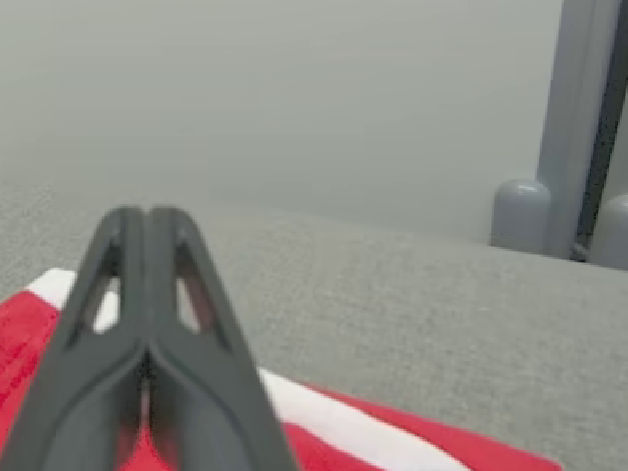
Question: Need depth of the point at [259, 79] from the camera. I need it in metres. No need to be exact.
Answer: It's roughly 0.64 m from the lens.

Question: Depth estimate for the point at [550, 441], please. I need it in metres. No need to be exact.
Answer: Roughly 0.25 m from the viewpoint.

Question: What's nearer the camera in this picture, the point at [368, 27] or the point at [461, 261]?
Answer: The point at [461, 261] is nearer the lens.

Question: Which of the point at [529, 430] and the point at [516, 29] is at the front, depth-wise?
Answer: Pretty sure it's the point at [529, 430].

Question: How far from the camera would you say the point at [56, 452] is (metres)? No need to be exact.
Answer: Estimated at 0.07 m.

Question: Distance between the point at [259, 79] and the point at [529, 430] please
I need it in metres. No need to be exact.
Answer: ~0.44 m

